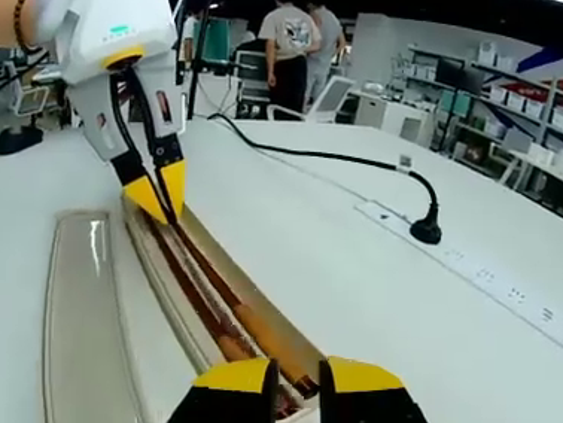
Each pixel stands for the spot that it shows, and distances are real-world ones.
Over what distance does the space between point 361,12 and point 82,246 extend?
20.946 feet

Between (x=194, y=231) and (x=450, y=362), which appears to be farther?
(x=194, y=231)

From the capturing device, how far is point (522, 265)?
11.98 inches

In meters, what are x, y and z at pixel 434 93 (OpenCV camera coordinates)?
(2.477, -1.964, 4.467)

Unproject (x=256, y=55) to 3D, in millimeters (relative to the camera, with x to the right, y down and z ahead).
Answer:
(-229, -1364, 2518)

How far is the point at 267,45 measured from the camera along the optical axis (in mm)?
2397

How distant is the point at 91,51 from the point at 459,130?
5028mm

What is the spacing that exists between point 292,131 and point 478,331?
1.916ft

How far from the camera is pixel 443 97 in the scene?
3.37 meters

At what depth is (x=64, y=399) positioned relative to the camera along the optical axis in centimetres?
10.6

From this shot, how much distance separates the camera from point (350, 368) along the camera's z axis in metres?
0.09

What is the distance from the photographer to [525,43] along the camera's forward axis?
3.23 m

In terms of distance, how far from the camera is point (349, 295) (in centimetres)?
22.4

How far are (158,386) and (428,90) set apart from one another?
5.49 metres

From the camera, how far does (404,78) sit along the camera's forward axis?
4.83m

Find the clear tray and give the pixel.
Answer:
(84,337)

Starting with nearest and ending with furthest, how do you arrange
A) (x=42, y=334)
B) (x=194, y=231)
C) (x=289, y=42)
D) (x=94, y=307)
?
1. (x=42, y=334)
2. (x=94, y=307)
3. (x=194, y=231)
4. (x=289, y=42)

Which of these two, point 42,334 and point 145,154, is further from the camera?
point 145,154
